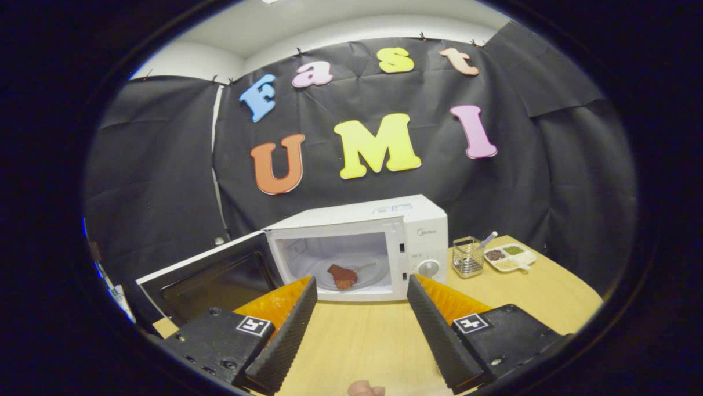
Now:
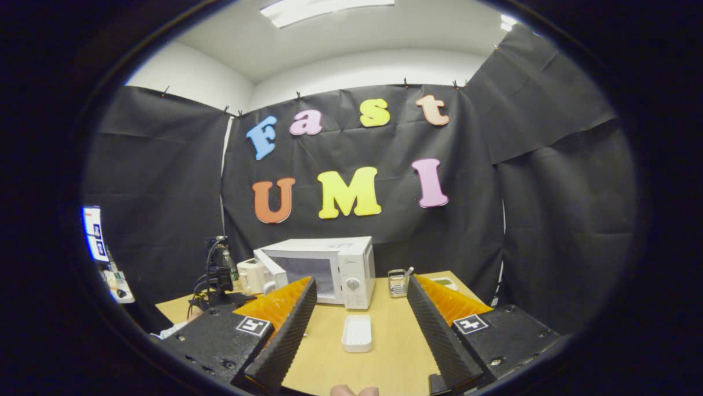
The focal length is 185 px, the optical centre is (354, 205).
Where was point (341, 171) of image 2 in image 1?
[364, 120]
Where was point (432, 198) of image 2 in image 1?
[480, 148]
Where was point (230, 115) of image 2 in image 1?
[219, 84]
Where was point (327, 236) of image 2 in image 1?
[358, 200]
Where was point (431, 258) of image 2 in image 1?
[481, 221]
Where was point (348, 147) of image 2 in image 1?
[369, 93]
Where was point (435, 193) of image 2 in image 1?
[482, 142]
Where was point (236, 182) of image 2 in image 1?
[231, 151]
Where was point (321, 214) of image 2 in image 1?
[343, 174]
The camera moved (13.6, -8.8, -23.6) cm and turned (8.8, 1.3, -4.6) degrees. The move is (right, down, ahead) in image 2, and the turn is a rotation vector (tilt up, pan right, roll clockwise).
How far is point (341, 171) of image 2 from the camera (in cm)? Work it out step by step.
Same point in image 1: (364, 120)
Lens distortion: too large to triangulate
Depth ≈ 106.7 cm
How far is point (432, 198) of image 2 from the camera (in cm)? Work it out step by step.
Same point in image 1: (480, 148)
Lens distortion: too large to triangulate
Depth ≈ 93.7 cm
